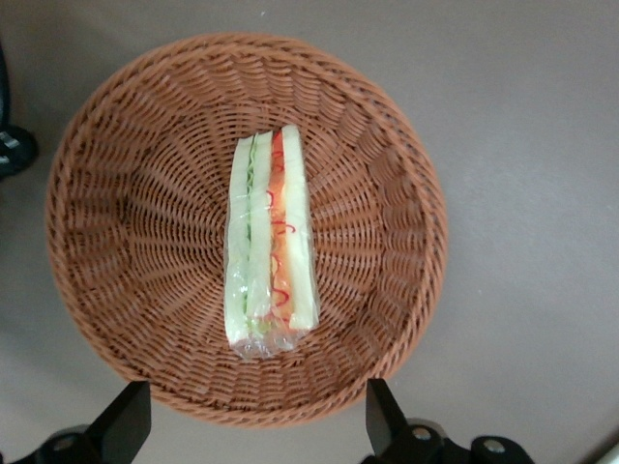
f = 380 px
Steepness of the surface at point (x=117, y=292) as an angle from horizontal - 57 deg
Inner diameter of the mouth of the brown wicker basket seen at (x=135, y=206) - 27 centimetres
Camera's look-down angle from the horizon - 78 deg
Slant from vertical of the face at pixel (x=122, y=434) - 11 deg
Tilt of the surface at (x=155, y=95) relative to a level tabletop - 64 deg
